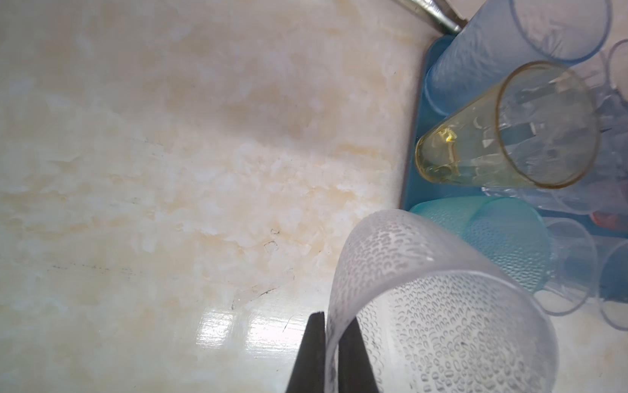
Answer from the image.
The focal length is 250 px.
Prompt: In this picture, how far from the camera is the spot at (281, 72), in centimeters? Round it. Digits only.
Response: 28

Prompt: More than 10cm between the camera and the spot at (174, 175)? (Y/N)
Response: Y

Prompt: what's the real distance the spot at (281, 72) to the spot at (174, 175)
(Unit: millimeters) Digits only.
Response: 149

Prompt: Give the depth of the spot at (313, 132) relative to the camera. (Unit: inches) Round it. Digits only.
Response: 11

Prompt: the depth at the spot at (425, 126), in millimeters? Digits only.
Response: 296

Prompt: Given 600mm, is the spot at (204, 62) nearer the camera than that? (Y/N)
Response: Y

